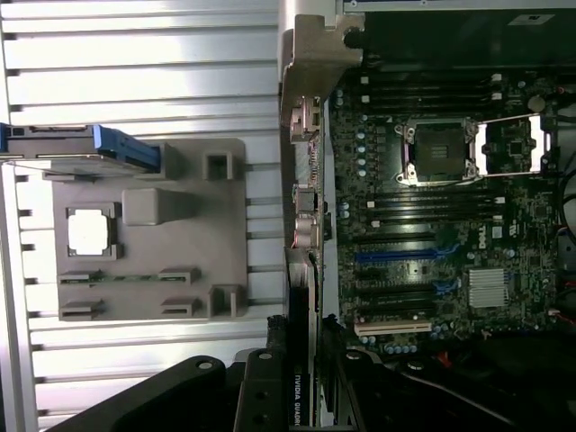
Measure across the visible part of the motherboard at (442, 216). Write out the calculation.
Physical size: about 30.9 cm
Edge pixels: (439, 343), (446, 72)
Size in the image = sqrt((446 - 439)^2 + (343 - 72)^2) = 271 px
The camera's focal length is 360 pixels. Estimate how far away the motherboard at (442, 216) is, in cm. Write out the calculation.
Depth = focal length * physical size / size in the image = 360 * 30.9 / 271 = 41.0 cm
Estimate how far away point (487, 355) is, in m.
0.361
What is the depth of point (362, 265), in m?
0.407
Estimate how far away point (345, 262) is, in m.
0.406
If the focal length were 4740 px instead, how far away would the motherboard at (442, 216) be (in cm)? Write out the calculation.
Depth = focal length * physical size / size in the image = 4740 * 30.9 / 271 = 540.5 cm
